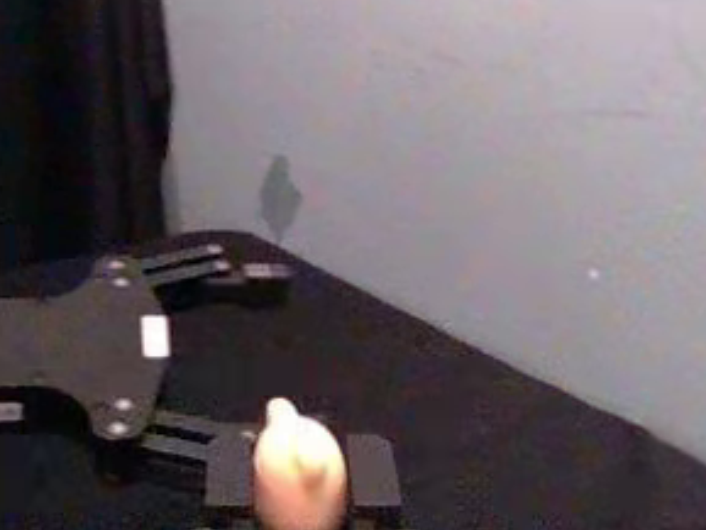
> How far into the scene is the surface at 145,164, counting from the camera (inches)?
38.6 inches
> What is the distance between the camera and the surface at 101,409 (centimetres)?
31.5 centimetres
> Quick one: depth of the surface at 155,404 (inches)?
12.6 inches
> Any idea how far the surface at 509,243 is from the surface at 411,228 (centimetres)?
9.8 centimetres
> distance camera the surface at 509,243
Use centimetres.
60.8 centimetres
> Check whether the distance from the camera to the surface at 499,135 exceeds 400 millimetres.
yep
